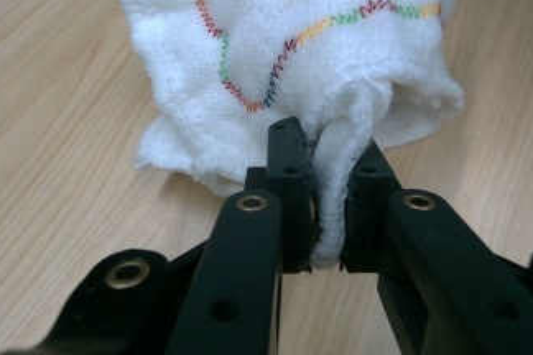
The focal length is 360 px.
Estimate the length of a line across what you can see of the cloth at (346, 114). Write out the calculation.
True size ≈ 9.9 cm
Opposite edges: (162, 114), (451, 114)
Size in the image = 451 − 162 = 289 px
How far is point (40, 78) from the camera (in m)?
0.187
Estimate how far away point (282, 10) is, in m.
0.098
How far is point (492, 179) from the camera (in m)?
0.147
